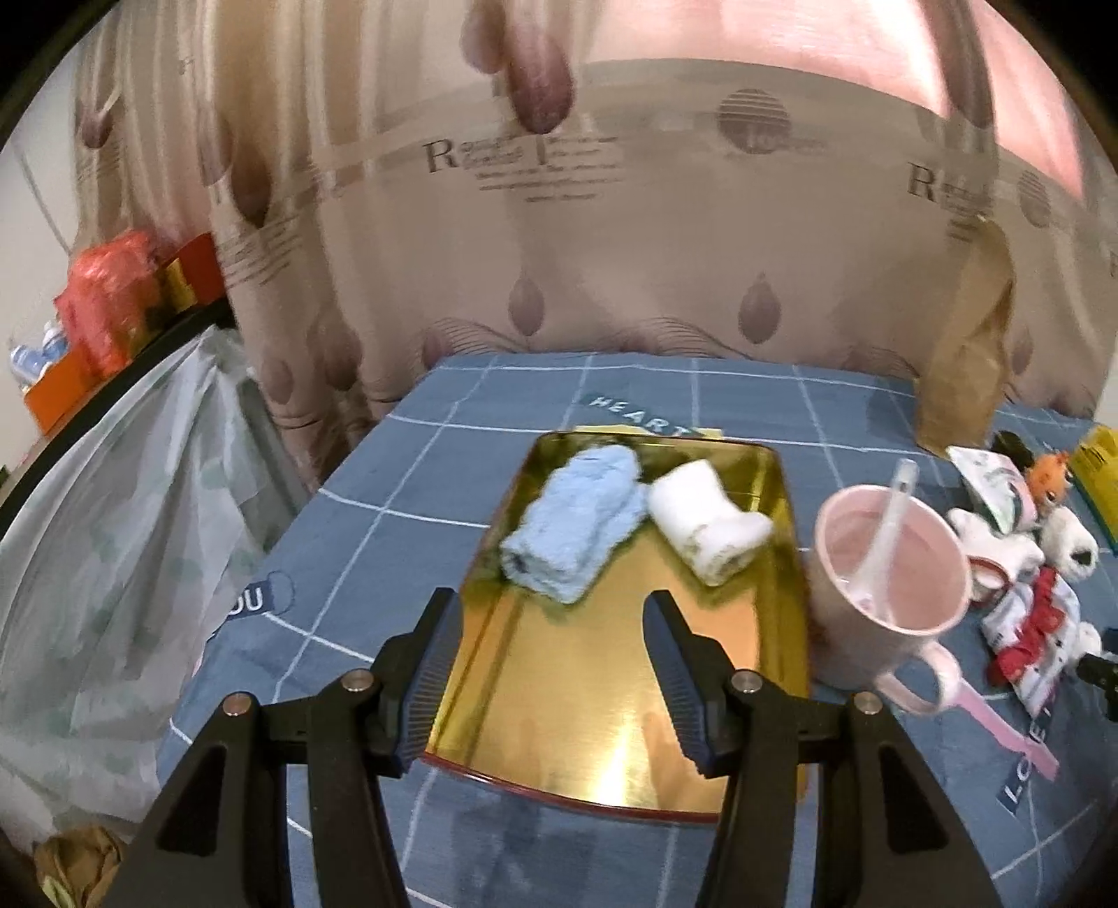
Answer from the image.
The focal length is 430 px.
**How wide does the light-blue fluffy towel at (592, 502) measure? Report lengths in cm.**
About 6.0 centimeters, judging by the image.

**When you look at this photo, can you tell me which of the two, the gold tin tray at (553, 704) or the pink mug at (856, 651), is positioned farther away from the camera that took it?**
I'd go with the gold tin tray.

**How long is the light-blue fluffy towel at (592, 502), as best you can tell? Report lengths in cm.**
Roughly 11.6 centimeters.

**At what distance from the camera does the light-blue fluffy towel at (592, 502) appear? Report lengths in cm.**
It's 27.1 centimeters away.

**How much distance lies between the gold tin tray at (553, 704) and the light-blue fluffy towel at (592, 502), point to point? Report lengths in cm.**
approx 12.6 centimeters

